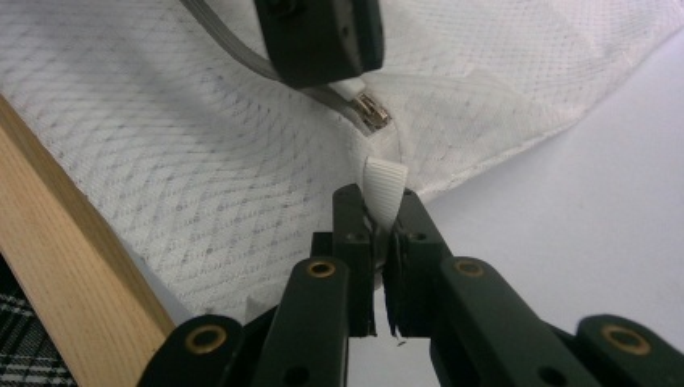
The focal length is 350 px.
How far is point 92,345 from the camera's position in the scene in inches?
4.87

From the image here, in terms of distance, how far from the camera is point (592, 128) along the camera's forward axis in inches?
8.21

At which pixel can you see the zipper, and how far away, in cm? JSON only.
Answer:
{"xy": [244, 55], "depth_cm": 15.4}

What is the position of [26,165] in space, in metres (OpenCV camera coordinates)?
(-0.126, -0.011, 0.140)

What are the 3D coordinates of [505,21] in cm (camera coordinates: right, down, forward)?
(10.9, -11.3, 23.0)

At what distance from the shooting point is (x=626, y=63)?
0.785 ft

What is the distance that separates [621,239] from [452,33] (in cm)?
14.9

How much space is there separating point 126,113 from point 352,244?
0.112m

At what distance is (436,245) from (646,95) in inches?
10.12

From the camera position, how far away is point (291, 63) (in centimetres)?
8.8

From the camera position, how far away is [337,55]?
0.086 meters

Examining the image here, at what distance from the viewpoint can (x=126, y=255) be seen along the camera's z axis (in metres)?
0.137

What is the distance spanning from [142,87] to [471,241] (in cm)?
15.7

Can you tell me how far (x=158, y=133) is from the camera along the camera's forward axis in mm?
132

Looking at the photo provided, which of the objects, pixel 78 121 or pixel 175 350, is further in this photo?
pixel 78 121

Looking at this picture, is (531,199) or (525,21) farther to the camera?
(525,21)

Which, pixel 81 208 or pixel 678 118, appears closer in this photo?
pixel 81 208

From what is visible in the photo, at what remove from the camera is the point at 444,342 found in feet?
0.222
